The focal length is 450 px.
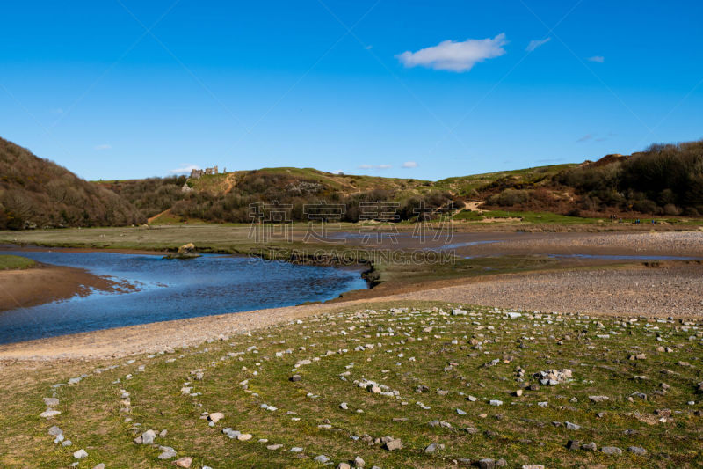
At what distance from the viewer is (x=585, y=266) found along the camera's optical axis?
32.0 m

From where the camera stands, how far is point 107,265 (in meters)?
44.2

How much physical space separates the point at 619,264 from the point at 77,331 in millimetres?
33554

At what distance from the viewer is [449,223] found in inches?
3145

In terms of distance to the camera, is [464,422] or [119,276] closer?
[464,422]

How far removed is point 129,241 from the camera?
66938mm

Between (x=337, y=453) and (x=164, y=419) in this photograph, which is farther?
(x=164, y=419)

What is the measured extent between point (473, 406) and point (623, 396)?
2.48 meters

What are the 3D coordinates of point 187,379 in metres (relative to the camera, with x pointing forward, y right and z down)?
(9.45, -3.46, 3.06)

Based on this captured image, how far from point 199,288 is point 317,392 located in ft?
81.4

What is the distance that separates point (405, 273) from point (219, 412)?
26.9 metres

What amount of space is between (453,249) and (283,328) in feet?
115

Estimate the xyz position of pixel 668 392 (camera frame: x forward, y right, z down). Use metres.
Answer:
(7.29, 5.17, 2.58)

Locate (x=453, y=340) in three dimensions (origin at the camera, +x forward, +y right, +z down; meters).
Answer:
(11.77, 2.70, 2.80)

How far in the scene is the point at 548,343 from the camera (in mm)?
11234

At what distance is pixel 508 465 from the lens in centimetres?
507

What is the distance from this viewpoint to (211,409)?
24.8ft

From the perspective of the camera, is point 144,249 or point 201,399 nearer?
point 201,399

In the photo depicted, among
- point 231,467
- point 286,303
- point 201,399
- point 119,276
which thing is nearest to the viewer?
point 231,467

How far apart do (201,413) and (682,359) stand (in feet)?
31.3

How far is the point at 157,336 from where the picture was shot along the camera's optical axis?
1628 cm

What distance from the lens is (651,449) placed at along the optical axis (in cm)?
540

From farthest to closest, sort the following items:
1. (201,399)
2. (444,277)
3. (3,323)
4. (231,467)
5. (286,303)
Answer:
(444,277), (286,303), (3,323), (201,399), (231,467)
